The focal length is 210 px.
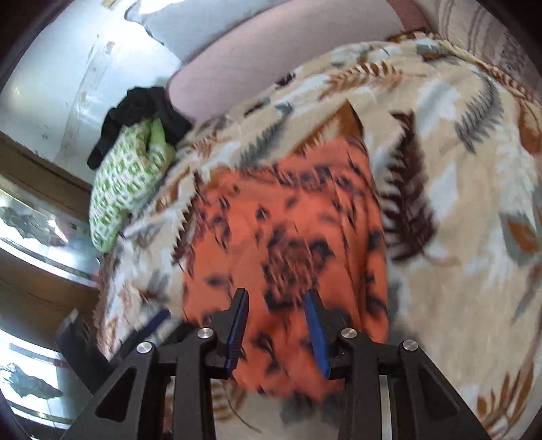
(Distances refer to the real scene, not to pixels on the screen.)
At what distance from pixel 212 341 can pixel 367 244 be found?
0.131 m

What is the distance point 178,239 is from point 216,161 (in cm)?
17.9

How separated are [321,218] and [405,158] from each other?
139mm

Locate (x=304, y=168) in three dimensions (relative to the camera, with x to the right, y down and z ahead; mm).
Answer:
(34, -81, 230)

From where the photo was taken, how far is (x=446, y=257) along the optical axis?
142mm

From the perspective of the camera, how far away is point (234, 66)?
36.0 centimetres

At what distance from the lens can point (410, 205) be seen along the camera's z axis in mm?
180

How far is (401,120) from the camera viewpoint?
0.204 metres

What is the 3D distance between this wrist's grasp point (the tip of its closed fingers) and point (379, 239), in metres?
0.094

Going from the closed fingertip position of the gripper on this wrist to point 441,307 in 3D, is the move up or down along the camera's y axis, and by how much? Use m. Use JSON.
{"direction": "down", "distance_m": 0.024}

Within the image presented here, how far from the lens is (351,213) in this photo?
16.6cm

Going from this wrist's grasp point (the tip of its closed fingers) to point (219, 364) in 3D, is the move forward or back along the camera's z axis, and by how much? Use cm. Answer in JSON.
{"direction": "back", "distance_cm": 6.5}

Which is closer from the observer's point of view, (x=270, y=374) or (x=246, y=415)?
(x=270, y=374)

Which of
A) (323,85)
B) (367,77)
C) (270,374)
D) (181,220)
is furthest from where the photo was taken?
(181,220)

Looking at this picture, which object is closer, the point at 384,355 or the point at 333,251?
the point at 384,355

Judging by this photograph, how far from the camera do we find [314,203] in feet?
0.615

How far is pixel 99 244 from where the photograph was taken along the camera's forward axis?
58.8cm

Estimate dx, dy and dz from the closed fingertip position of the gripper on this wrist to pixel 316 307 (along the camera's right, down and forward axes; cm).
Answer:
(2.0, -0.1, -2.9)

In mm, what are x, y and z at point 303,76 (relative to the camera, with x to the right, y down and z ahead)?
(61, -343, 340)

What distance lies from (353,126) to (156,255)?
467 mm

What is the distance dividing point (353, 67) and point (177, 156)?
0.514 meters

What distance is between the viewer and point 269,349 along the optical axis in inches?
5.89

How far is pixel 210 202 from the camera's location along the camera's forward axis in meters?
0.261

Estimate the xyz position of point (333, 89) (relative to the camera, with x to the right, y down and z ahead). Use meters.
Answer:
(0.106, -0.269, 0.296)

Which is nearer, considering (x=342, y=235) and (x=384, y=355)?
(x=384, y=355)

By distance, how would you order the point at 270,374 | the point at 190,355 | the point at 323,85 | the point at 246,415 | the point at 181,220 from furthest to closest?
the point at 181,220, the point at 323,85, the point at 246,415, the point at 270,374, the point at 190,355

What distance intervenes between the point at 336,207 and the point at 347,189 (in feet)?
0.079
